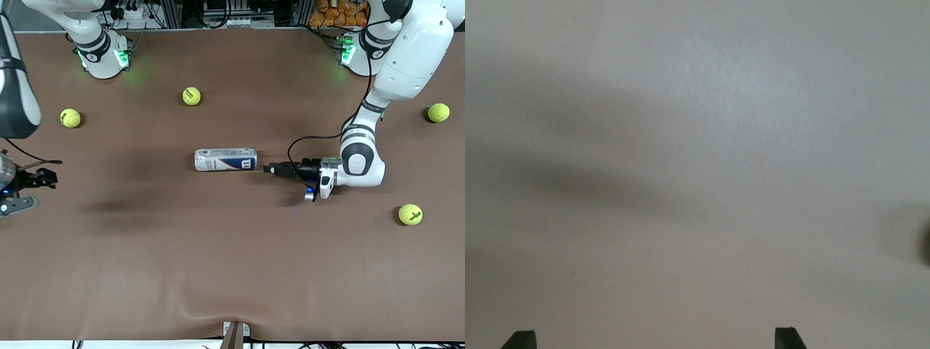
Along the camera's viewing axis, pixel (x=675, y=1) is 13.9 in out.
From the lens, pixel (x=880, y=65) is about 14.9 in away.
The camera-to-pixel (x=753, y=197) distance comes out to 15.6 in.
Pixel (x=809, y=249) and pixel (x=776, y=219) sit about 1.9 in from each other.
